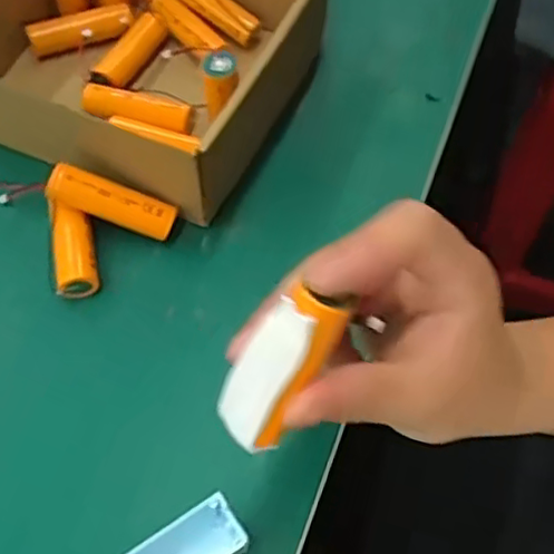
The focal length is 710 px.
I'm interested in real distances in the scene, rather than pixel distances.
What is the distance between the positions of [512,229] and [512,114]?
8.18 inches

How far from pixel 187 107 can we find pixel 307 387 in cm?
26.9

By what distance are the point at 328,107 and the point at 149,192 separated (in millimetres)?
167

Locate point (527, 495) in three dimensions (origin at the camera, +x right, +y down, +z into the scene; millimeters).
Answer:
(173, 151, 484)

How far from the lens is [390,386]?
269 millimetres

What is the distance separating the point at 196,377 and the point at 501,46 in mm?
588

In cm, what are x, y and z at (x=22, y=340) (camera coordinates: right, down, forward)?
(-13.6, 3.4, 39.0)

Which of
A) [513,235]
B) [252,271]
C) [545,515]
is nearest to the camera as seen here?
[252,271]

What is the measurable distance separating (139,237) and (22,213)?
78mm

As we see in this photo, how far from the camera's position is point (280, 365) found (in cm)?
24.9

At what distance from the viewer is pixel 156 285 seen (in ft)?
1.370

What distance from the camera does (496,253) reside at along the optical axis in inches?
41.29

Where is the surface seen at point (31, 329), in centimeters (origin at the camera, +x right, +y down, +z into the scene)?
(-13.3, 2.8, 39.4)

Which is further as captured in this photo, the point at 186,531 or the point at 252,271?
the point at 252,271

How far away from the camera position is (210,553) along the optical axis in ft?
1.024

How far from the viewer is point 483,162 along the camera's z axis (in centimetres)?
93.9

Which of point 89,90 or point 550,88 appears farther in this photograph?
point 550,88

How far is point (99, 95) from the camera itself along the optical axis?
18.08 inches

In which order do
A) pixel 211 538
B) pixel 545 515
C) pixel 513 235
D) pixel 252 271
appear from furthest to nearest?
pixel 513 235 > pixel 545 515 > pixel 252 271 > pixel 211 538

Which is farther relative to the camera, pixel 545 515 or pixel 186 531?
pixel 545 515

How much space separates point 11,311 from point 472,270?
10.13 inches

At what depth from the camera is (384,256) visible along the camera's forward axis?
239 mm

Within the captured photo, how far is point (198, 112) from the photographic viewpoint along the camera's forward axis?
1.550ft
